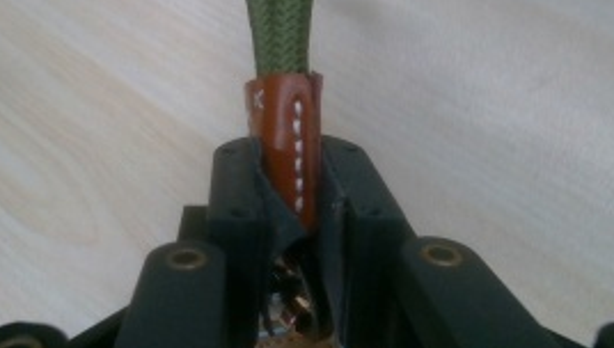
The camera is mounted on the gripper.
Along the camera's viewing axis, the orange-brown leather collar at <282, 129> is 8.8 cm out.
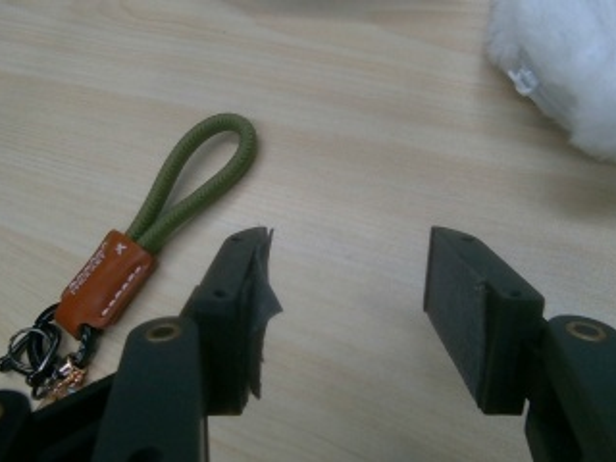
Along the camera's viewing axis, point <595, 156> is 13.8 cm out.
